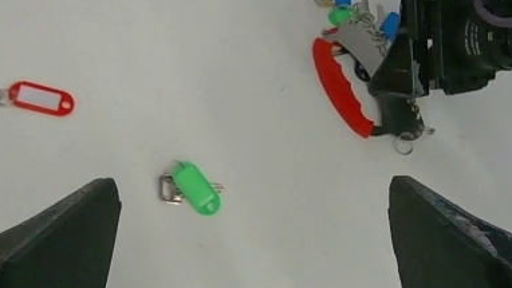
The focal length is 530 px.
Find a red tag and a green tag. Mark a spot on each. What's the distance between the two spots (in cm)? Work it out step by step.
Red tag: at (23, 95), depth ≈ 39.6 cm
Green tag: at (195, 189), depth ≈ 40.6 cm
Gap across the image ≈ 14.8 cm
Depth gap = 40.6 − 39.6 = 1.0 cm
Total distance = √(gap across the image² + depth gap²) = √(14.8² + 1.0²) = 14.8 cm
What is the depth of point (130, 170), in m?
0.40
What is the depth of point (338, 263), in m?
0.43
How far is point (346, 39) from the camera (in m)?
0.55
